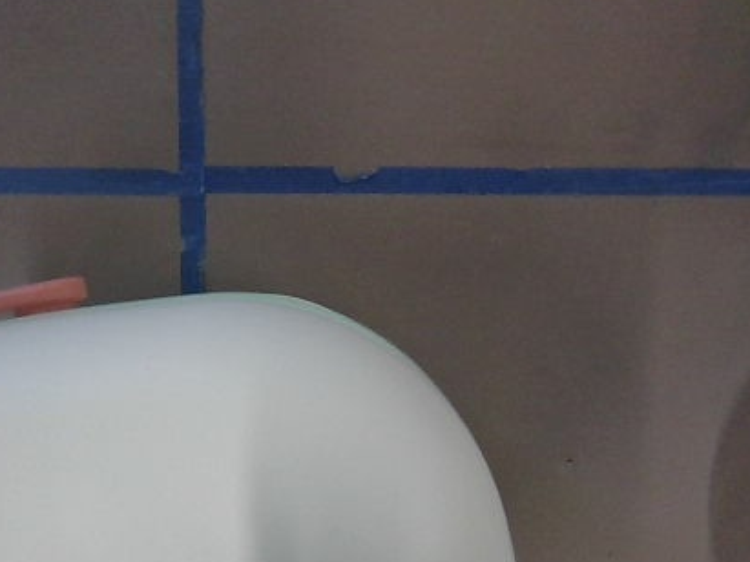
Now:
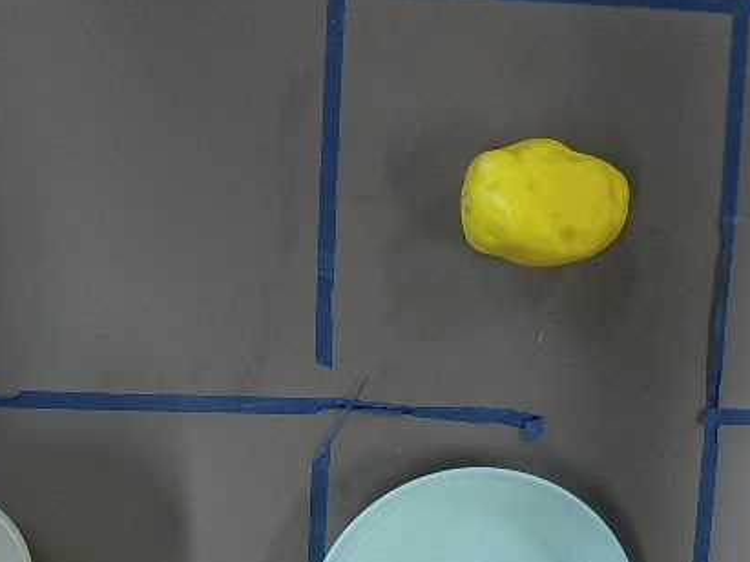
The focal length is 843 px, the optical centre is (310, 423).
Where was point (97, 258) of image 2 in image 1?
out of view
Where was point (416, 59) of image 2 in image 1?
out of view
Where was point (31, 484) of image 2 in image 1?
[390, 309]
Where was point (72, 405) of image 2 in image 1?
[452, 188]
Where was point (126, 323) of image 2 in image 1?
[539, 57]
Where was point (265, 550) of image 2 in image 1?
[728, 405]
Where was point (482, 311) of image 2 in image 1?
out of view
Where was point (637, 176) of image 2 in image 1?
out of view
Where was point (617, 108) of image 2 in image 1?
out of view
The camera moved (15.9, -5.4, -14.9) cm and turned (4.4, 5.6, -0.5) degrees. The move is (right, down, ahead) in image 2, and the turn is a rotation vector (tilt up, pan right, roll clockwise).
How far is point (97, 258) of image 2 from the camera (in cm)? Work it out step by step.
Same point in image 1: out of view, so can't triangulate
Depth ≈ 47.4 cm
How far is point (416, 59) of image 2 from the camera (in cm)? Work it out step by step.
Same point in image 1: out of view, so can't triangulate
Depth ≈ 47.3 cm
